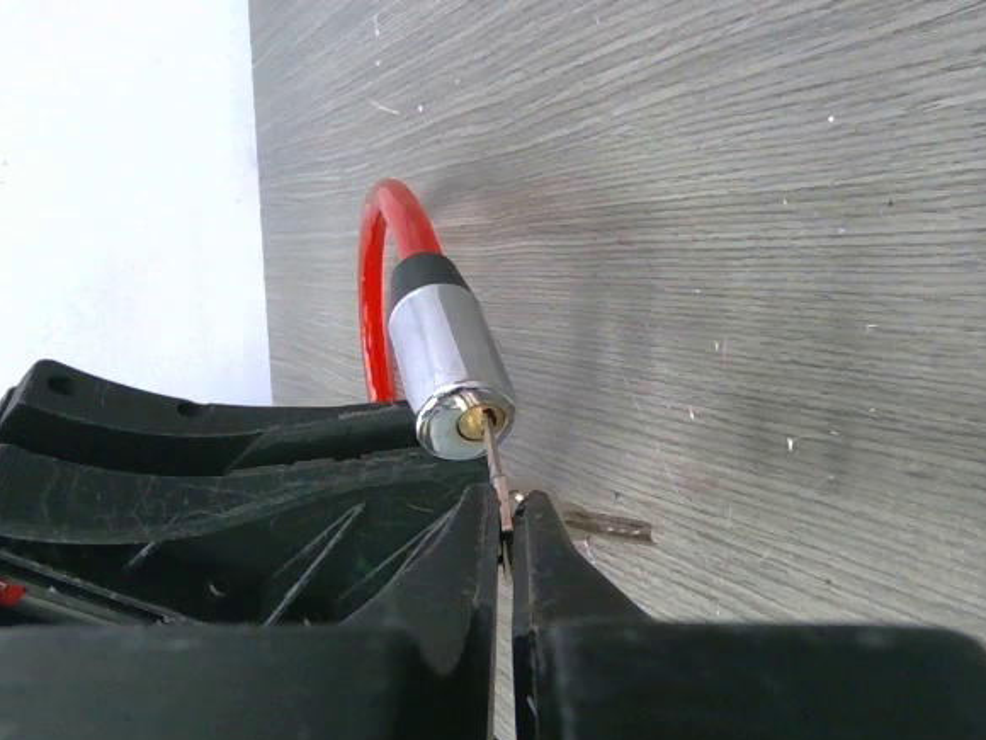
**What's the camera depth reading for the cylinder? Roughly is fine.**
17 cm

**Test: the cylinder width greater than 1.4 cm? Yes or no?**
yes

